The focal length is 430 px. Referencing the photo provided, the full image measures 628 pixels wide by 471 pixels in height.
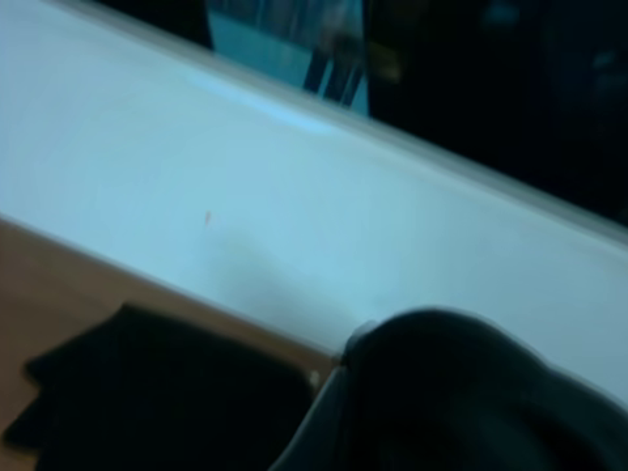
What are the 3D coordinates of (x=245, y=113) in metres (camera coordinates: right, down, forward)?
(-0.084, -0.152, 0.538)

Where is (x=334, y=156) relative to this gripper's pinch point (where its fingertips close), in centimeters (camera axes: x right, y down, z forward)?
(1.8, -13.3, 43.7)

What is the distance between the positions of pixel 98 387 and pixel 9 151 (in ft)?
1.30

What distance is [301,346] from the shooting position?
716 millimetres

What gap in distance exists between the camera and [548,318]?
1.841ft

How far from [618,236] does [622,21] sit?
0.816 ft

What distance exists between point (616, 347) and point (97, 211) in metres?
0.79

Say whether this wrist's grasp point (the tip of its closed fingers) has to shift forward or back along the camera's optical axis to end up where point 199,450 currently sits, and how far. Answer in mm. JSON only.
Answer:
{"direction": "forward", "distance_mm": 395}

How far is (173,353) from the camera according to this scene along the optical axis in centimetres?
57.0

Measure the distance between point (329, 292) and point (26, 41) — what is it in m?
0.52

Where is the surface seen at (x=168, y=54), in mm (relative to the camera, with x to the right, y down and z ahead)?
(-175, -220, 533)

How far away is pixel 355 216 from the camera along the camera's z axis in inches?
22.27

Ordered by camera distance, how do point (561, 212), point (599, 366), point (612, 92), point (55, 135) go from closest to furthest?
point (612, 92) < point (561, 212) < point (599, 366) < point (55, 135)

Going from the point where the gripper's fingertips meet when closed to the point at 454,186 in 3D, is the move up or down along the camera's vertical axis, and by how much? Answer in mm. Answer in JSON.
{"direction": "up", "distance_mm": 94}

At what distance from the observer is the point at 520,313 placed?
0.57 m

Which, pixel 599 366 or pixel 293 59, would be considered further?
pixel 599 366

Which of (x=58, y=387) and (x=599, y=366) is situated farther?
(x=599, y=366)

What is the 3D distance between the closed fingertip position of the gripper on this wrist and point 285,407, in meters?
0.49

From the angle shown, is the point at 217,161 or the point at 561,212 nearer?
the point at 561,212

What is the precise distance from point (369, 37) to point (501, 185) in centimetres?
23.7

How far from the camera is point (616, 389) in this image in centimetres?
59.0

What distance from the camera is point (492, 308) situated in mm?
578

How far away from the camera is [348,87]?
0.52 metres

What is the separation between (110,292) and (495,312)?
58.5cm

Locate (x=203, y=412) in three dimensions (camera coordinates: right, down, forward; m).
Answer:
(-0.130, 0.212, 0.520)

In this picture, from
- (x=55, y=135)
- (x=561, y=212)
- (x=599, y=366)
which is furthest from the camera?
(x=55, y=135)

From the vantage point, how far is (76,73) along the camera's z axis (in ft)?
1.89
